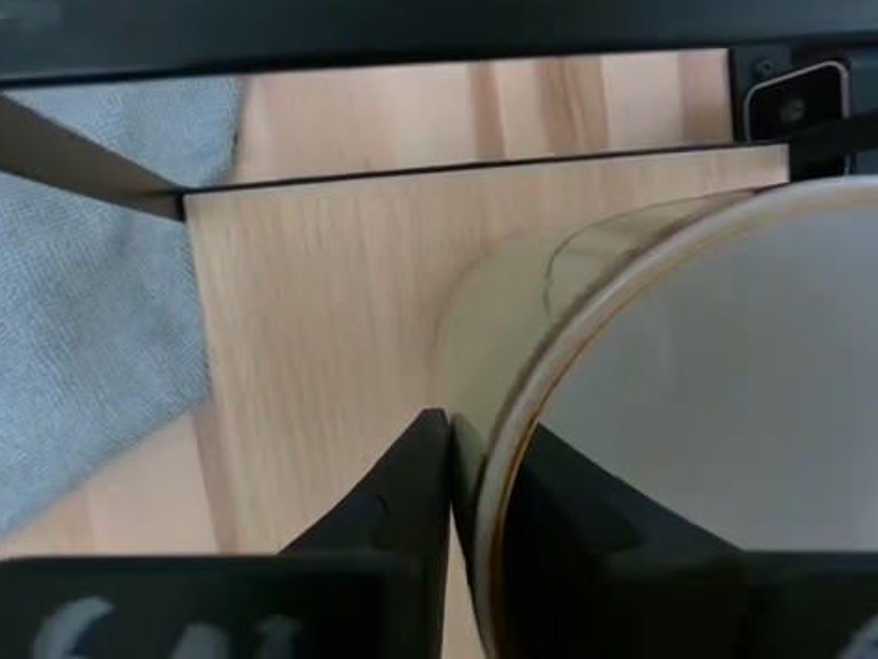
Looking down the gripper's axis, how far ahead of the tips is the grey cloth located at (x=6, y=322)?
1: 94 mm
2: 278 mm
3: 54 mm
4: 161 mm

1

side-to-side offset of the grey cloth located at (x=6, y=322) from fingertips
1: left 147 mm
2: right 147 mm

1

